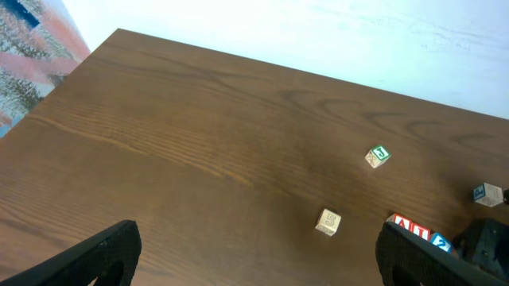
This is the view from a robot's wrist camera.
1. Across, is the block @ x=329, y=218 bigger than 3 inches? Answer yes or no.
No.
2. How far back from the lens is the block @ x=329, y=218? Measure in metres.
0.428 metres.
